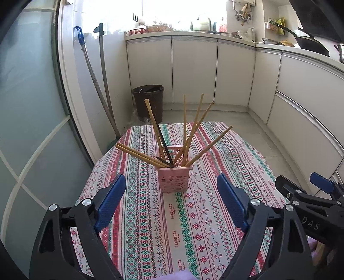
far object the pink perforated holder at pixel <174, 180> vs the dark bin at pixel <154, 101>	dark bin
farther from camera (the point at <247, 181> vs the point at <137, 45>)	point at <137, 45>
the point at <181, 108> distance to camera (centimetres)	129.6
